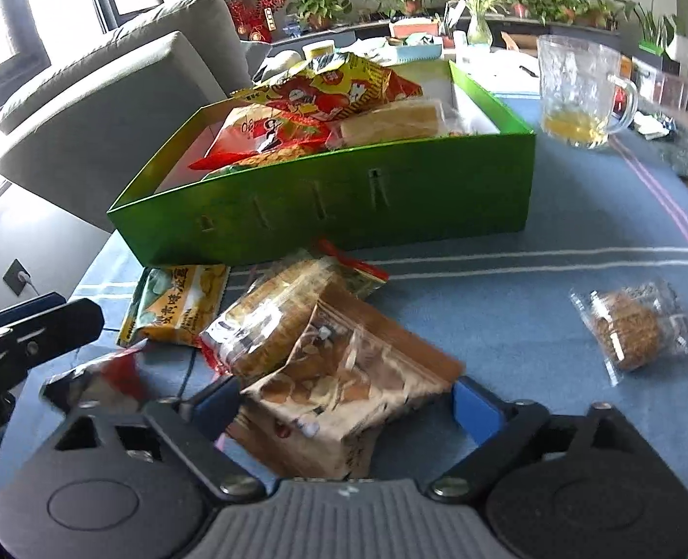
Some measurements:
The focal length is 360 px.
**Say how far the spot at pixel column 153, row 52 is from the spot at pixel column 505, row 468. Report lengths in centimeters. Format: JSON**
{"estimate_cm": 60.5}

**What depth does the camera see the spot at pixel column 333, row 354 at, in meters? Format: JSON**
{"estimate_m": 0.134}

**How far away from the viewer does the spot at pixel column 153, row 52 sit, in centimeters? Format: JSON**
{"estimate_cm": 40.8}

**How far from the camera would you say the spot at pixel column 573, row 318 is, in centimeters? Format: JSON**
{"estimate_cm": 16.0}

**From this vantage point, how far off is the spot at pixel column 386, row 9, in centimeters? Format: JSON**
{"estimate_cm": 185.6}

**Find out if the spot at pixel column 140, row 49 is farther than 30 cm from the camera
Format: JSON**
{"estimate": true}

